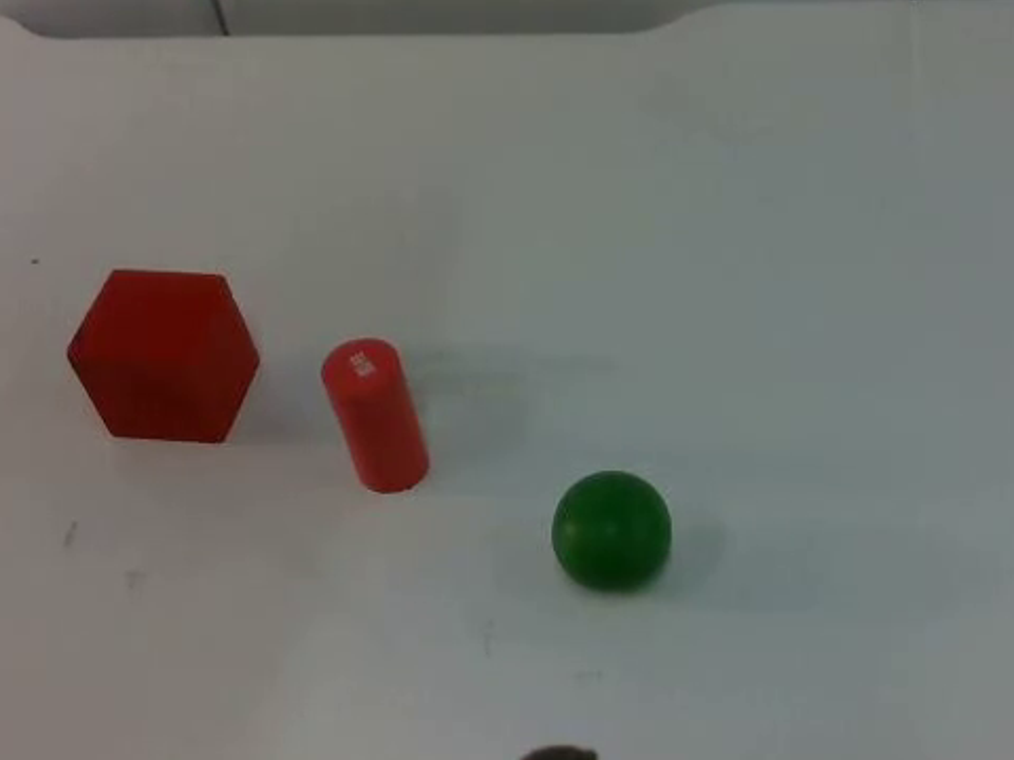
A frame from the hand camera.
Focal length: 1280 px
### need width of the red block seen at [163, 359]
7.4cm.

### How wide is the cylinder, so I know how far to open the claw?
2.8cm.

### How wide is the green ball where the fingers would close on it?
4.2cm.

